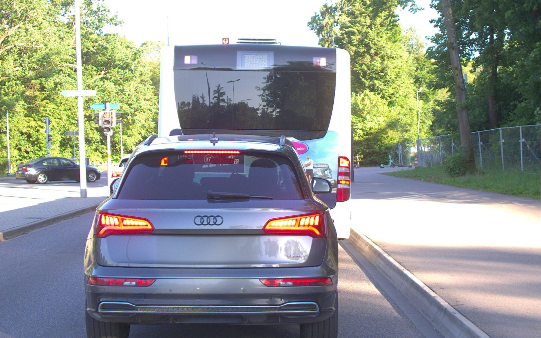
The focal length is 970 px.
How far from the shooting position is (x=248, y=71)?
40.5ft

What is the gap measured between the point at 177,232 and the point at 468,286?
13.4 feet

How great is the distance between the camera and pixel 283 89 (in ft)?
40.4

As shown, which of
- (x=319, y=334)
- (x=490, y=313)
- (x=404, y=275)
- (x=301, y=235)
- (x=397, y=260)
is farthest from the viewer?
(x=397, y=260)

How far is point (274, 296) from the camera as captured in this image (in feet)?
21.4

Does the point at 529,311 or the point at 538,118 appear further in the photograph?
the point at 538,118

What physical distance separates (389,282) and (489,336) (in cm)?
422

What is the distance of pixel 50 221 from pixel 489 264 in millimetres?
11208

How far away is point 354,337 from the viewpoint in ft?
26.5

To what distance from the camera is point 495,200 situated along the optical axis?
77.2ft

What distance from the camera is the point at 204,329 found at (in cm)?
664

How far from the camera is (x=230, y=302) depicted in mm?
6485

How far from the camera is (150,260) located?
663 cm

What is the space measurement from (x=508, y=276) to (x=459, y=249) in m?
2.82

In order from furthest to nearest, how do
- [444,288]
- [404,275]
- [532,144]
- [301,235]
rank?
[532,144] → [404,275] → [444,288] → [301,235]

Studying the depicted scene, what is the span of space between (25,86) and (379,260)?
58.6 metres

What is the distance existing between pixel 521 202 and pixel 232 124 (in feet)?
40.8

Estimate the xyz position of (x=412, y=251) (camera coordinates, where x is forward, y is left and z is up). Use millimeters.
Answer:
(12926, -1924, -1139)

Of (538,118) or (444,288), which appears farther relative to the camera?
(538,118)

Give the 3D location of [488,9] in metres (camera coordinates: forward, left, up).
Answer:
(41.44, -9.45, 6.64)

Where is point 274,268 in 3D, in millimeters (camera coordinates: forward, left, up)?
(6584, -41, -698)

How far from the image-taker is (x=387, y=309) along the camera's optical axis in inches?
368

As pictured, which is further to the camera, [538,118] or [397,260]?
[538,118]
